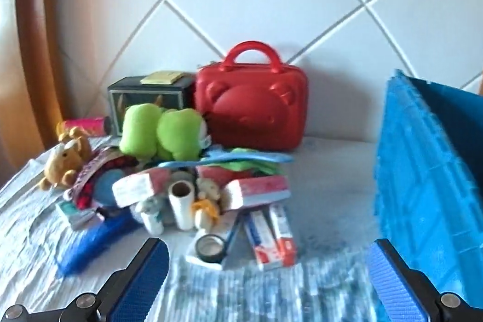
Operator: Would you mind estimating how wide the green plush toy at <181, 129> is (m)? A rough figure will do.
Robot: I'd estimate 0.12 metres.
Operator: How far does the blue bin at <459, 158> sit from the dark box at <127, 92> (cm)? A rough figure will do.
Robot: Roughly 83 centimetres.
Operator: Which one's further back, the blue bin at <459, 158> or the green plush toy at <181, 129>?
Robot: That would be the green plush toy.
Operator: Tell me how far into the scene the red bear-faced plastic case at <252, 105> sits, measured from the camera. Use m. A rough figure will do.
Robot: Around 0.70 metres.
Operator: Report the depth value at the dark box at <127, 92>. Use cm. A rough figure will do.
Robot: Somewhere near 76 centimetres.
